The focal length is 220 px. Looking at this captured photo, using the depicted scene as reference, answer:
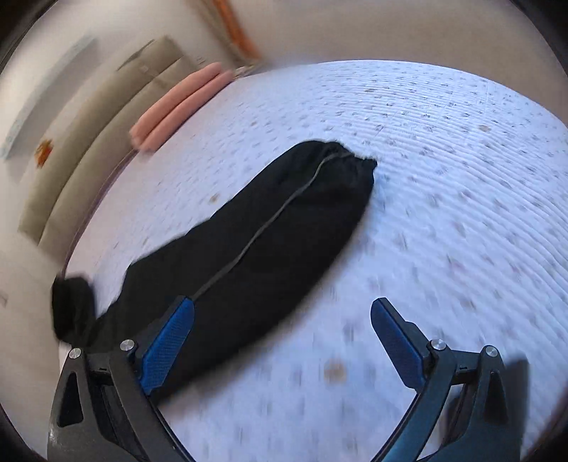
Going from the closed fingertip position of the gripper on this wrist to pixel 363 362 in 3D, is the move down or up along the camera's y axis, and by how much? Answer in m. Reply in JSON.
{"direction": "down", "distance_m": 0.069}

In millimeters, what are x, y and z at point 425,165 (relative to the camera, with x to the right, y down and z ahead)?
(187, -102, 236)

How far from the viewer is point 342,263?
8.83 inches

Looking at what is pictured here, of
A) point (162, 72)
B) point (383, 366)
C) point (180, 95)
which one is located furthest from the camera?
point (162, 72)

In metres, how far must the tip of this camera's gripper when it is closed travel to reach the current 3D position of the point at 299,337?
0.09

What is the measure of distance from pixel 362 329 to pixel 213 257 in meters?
0.20

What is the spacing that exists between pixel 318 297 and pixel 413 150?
240 millimetres

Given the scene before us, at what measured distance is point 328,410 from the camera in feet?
0.50

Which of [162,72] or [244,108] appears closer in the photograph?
[244,108]

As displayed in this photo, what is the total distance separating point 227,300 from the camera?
230 millimetres

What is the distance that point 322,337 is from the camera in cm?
19.4

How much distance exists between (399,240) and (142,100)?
6.226 feet

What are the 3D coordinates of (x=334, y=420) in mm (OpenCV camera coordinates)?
(45, 157, 145)

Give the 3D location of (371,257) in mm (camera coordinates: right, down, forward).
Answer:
(89, 16, 213)

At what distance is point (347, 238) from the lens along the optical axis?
0.23 m

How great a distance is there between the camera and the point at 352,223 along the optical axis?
0.756 ft

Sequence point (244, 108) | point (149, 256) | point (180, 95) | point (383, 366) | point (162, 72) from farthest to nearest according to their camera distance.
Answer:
1. point (162, 72)
2. point (180, 95)
3. point (244, 108)
4. point (149, 256)
5. point (383, 366)

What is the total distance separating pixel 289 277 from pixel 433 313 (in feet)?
0.48

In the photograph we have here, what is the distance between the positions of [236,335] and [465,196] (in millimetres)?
304

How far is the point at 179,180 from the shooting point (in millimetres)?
533

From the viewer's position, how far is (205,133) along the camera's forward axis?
2.181 feet

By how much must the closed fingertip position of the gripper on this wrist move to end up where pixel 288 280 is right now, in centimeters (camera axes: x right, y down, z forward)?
(0.3, 0.2, 9.3)

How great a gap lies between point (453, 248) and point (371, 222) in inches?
3.81

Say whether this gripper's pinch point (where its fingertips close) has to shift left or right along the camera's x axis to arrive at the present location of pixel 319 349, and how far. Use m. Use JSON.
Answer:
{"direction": "right", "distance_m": 0.032}

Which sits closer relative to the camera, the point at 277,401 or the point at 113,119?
the point at 277,401

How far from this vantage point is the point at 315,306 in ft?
0.70

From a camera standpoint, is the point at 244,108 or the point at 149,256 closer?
the point at 149,256
